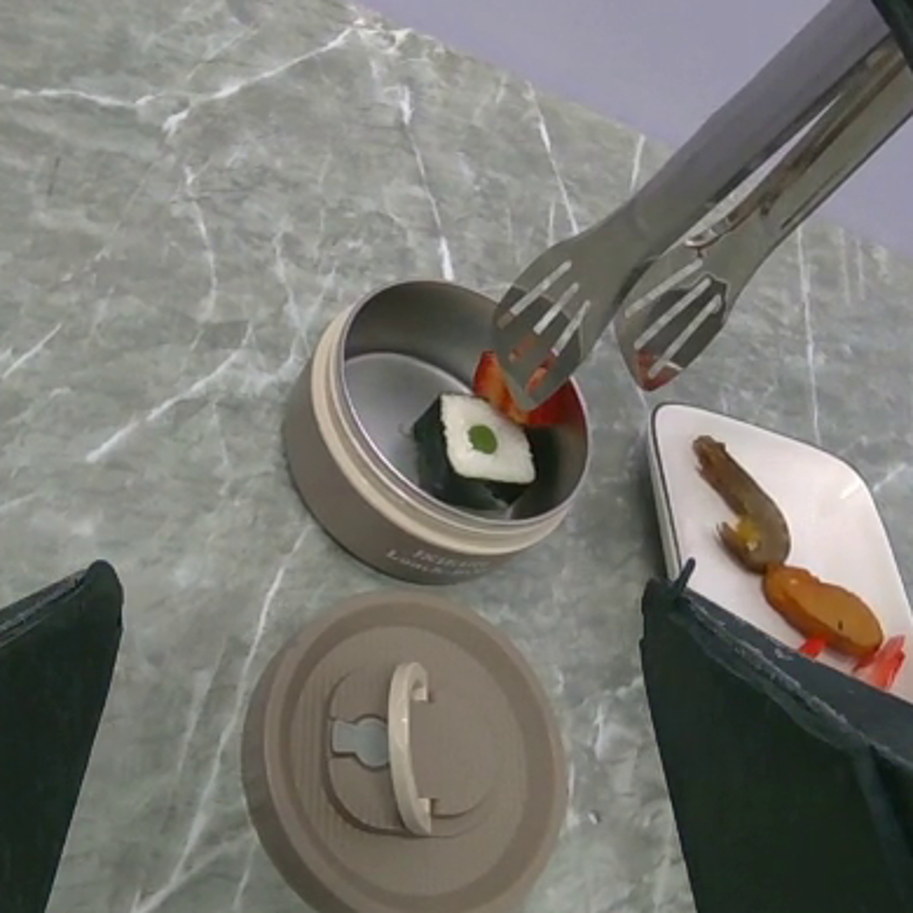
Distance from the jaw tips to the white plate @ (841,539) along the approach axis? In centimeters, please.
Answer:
20.3 cm.
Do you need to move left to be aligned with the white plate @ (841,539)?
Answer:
No.
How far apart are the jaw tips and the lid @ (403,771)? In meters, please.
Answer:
0.152 m.
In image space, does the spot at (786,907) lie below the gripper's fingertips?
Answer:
Yes.
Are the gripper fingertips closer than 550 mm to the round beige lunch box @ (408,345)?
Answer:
Yes.
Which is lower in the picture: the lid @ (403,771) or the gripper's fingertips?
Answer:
The lid @ (403,771).
